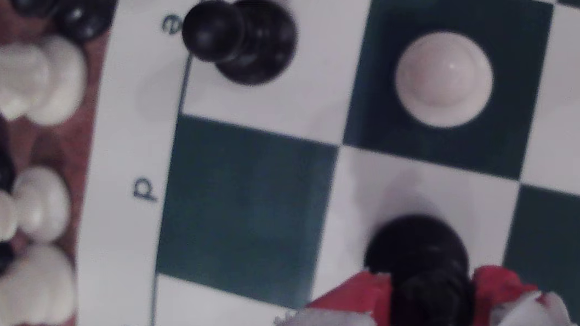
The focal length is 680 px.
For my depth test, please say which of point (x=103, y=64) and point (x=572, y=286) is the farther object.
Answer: point (x=103, y=64)
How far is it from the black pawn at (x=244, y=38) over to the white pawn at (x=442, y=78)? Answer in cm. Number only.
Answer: 3.8
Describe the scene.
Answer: A close view from above shows part of a board with dark and light squares and a few game pieces on it. A gripper with red on its fingers reaches in from the bottom around a black piece. More black and white pieces sit off the board on the left.
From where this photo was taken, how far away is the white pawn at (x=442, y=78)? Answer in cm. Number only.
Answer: 12.5
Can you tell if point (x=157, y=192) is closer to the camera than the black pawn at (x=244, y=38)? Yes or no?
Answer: no
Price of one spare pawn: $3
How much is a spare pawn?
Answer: A spare pawn costs $3.
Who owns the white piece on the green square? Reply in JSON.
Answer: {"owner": null, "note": "can't tell from the photo"}
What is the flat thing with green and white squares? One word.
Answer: Chessboard
